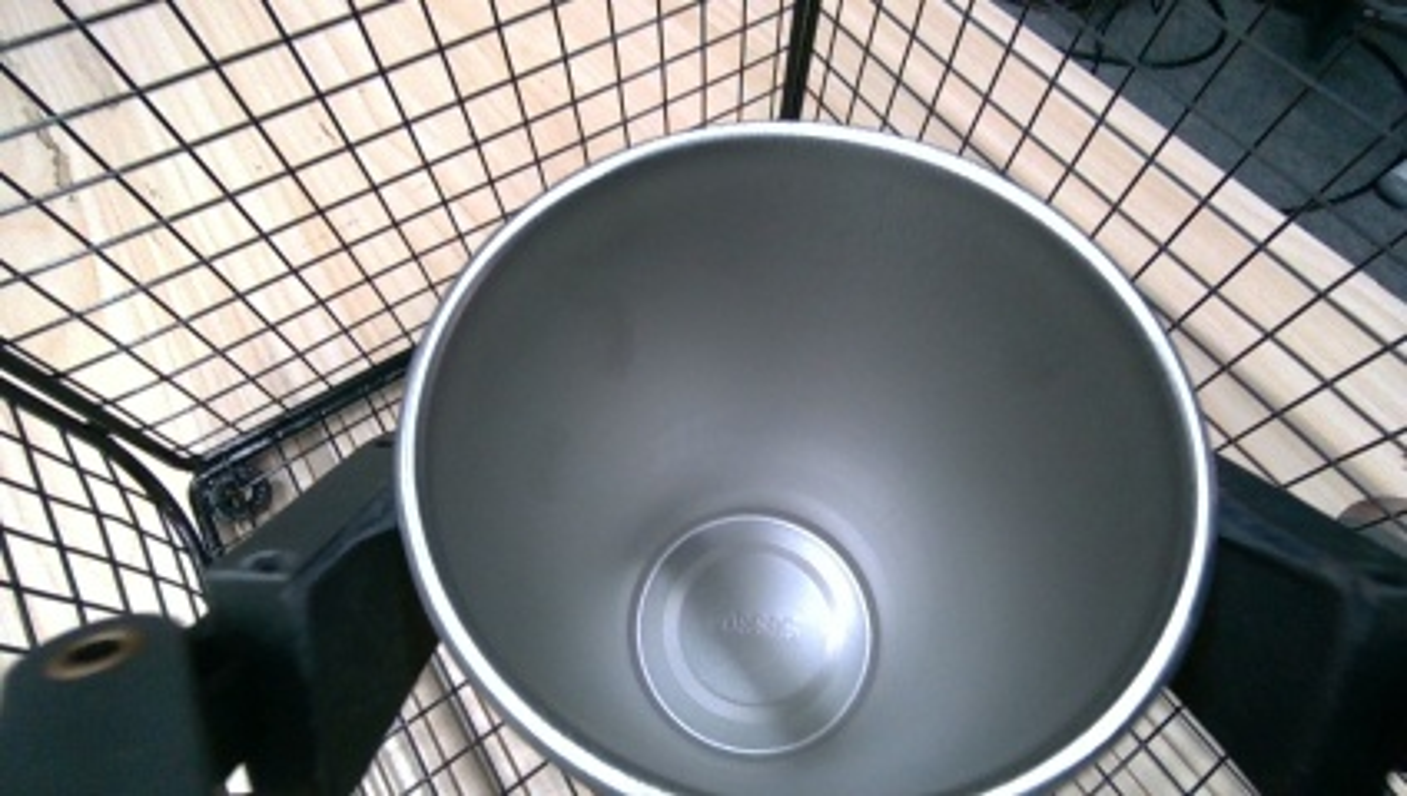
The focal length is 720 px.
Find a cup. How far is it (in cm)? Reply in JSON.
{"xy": [798, 449], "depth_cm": 12.5}
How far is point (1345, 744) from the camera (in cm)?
6.0
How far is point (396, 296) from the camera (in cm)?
22.9
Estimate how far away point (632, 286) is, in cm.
9.0
